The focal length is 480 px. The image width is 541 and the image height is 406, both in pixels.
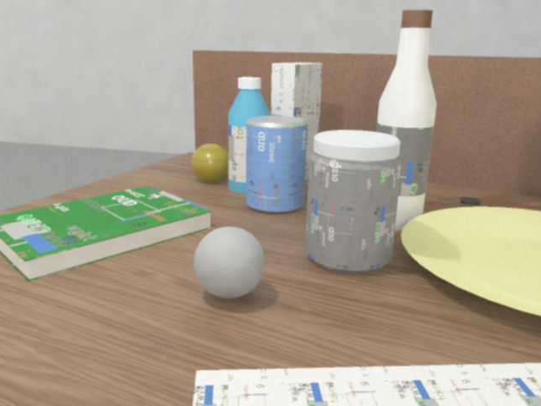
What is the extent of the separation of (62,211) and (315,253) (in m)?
0.28

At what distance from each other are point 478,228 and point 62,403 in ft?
1.44

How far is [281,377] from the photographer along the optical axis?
11.60 inches

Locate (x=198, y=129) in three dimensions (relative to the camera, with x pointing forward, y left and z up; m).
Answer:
(0.936, 0.142, 0.143)

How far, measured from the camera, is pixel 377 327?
1.151 ft

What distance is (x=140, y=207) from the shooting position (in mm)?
535

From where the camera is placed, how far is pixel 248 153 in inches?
22.82

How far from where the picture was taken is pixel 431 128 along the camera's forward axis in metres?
0.52

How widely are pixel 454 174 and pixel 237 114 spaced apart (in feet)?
1.17

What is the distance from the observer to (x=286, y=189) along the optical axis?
1.878 feet

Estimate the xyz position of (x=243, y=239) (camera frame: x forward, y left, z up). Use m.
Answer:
(0.367, 0.021, -0.028)

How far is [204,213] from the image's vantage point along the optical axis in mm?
523

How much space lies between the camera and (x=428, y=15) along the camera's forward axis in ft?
1.60

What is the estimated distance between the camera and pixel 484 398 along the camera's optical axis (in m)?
0.28

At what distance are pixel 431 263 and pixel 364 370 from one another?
15.1 centimetres

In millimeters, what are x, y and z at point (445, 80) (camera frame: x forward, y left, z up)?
(722, -262, 182)

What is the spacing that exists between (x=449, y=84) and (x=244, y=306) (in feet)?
1.70
